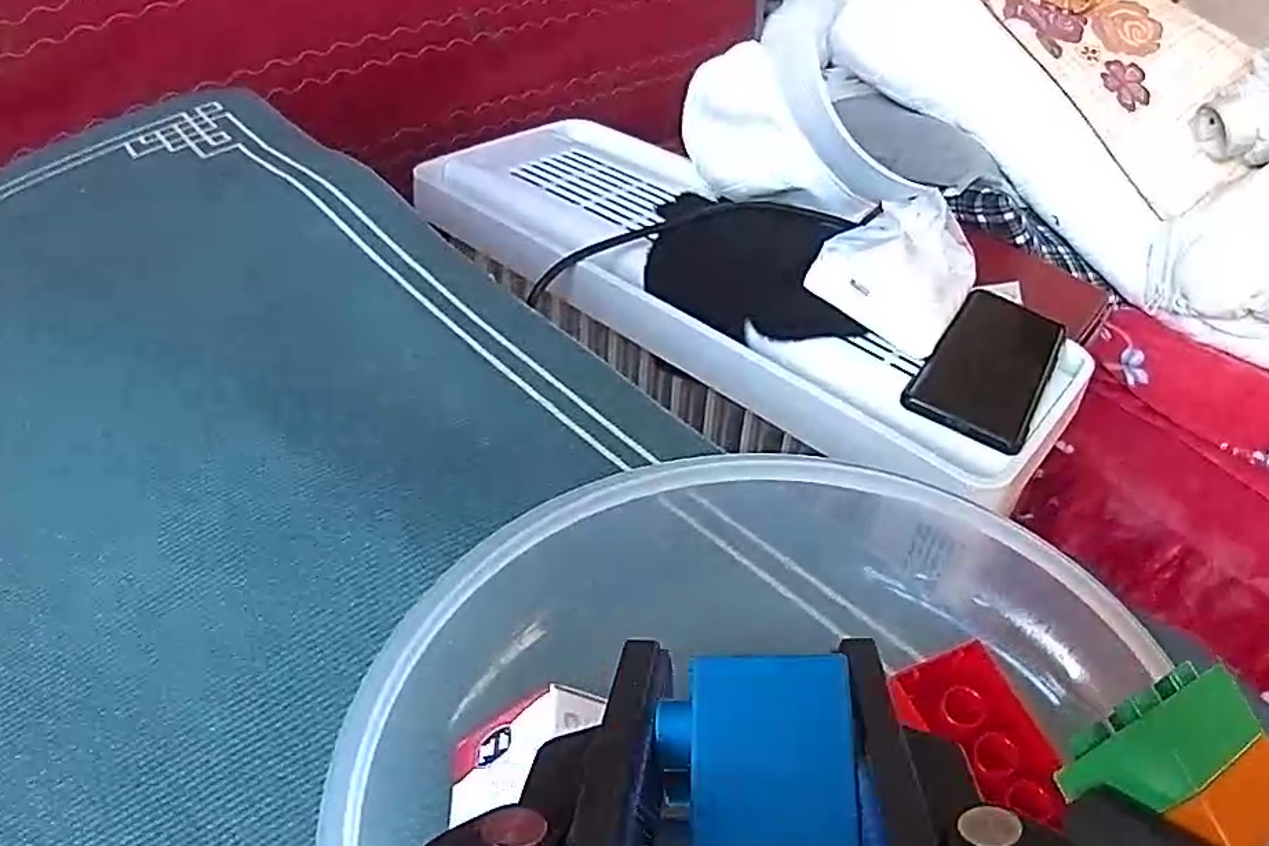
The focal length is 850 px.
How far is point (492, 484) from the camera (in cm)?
27.3
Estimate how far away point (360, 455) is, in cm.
26.9
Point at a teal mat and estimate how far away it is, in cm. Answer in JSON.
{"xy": [66, 423], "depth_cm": 24.7}
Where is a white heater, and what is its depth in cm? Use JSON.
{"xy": [755, 341], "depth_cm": 53.7}
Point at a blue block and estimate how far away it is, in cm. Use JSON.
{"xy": [772, 777], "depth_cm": 9.0}
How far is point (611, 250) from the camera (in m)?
0.589
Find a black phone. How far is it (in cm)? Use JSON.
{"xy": [985, 368], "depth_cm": 52.6}
